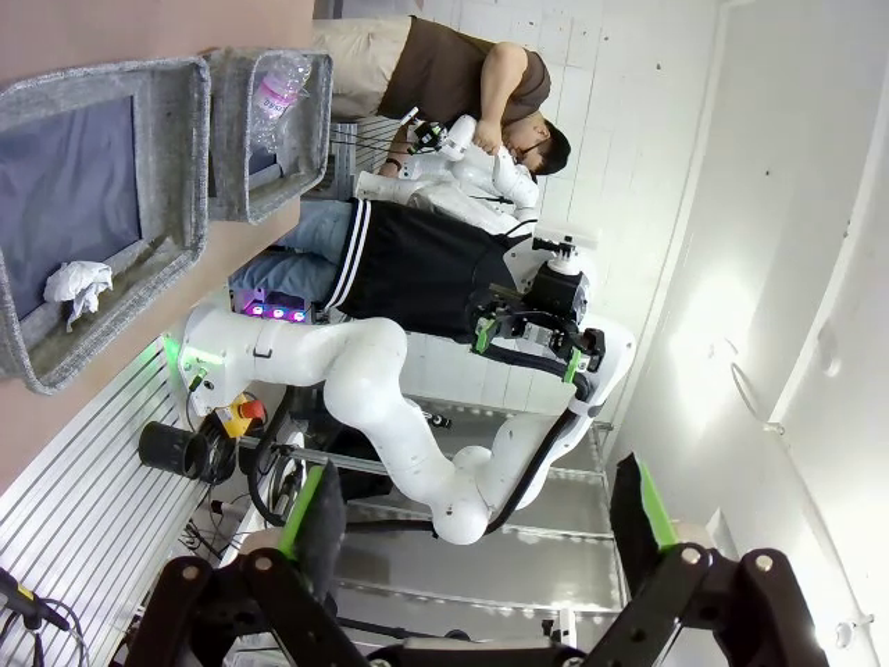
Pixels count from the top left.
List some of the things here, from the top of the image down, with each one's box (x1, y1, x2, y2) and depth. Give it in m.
gray fabric bin: [208, 49, 332, 224]; 0.797 m
clear plastic bottle: [250, 54, 311, 153]; 0.559 m
gray fabric bin: [0, 58, 210, 393]; 0.419 m
crumpled white cloth: [43, 261, 113, 332]; 0.349 m
black cylindrical cup: [139, 421, 207, 479]; 0.733 m

